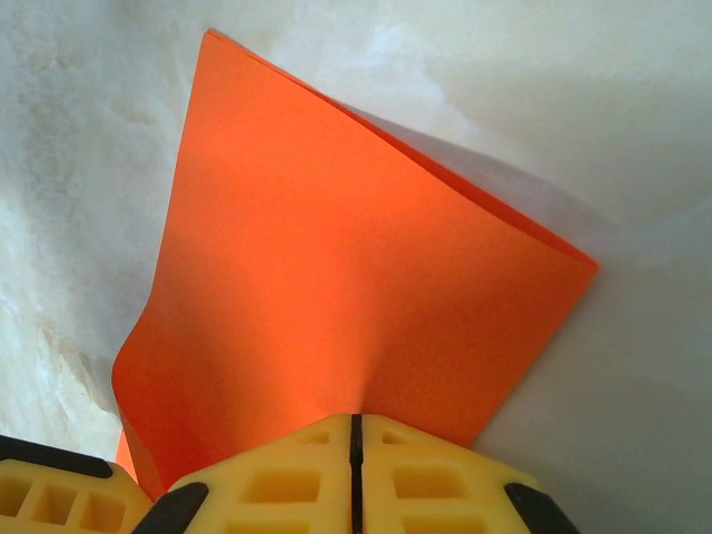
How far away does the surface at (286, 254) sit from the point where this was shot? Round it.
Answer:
About 10 cm.
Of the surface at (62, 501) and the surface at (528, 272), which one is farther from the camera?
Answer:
The surface at (62, 501).
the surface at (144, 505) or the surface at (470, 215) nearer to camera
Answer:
The surface at (470, 215).
